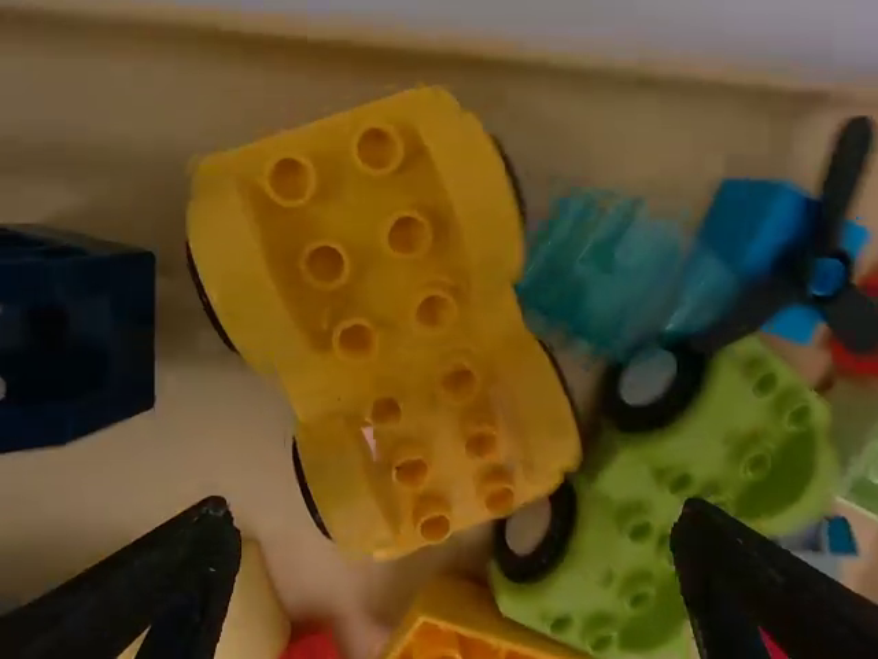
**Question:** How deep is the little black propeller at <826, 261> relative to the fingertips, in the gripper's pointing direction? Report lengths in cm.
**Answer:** About 4.8 cm along the axis.

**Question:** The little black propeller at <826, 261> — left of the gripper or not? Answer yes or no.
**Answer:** No

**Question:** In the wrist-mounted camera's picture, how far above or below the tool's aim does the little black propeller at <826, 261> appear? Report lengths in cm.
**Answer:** About 3.4 cm up.

